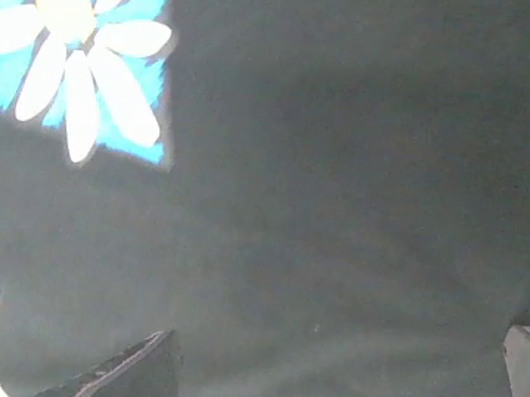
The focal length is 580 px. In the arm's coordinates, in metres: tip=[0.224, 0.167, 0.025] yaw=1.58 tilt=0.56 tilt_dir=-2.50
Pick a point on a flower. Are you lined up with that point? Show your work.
Flower: at (67, 31)
Where the gripper would land: (354, 327)
Offset right in the picture: about -0.084 m
Offset up in the picture: about 0.074 m
Picture right, in the arm's axes = (cos(yaw), sin(yaw)) = (cos(1.58), sin(1.58)) = (-0.009, 1.000)
Picture up, in the arm's axes = (-sin(yaw), cos(yaw)) = (-1.000, -0.009)
Move = offset right * picture right + offset up * picture up = -0.084 * (-0.009, 1.000) + 0.074 * (-1.000, -0.009) = (-0.073, -0.085) m
Goal = tip + move = (0.224, 0.167) + (-0.073, -0.085) = (0.151, 0.082) m
Distance to move = sqrt((-0.073)^2 + (-0.085)^2) = 0.112 m
Lined up (within 0.02 m)? 0.112 >= 0.02, so no
